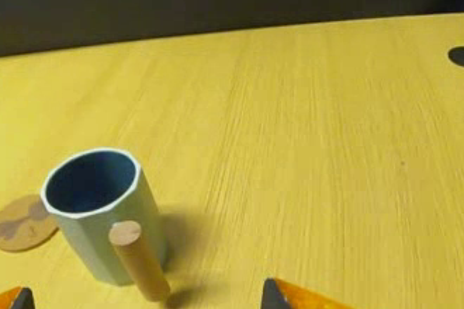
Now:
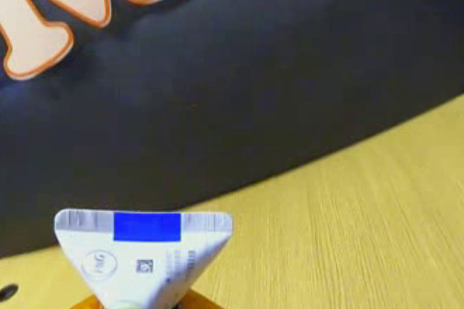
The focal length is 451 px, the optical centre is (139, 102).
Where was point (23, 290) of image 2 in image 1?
out of view
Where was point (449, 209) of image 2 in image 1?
[346, 93]
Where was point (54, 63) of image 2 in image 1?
out of view
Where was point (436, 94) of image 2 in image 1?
[383, 5]
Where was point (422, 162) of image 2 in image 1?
[342, 51]
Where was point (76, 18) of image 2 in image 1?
out of view
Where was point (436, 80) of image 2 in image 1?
out of view
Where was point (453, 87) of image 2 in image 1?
[402, 5]
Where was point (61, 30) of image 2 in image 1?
out of view
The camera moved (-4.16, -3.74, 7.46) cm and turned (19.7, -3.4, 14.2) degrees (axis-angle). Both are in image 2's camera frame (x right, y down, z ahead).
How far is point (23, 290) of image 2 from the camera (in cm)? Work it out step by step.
Same point in image 1: out of view, so can't triangulate
Depth by eye ≈ 64.8 cm
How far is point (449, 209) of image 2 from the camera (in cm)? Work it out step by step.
Same point in image 1: (346, 93)
Lens distortion: too large to triangulate
Depth by eye ≈ 35.4 cm
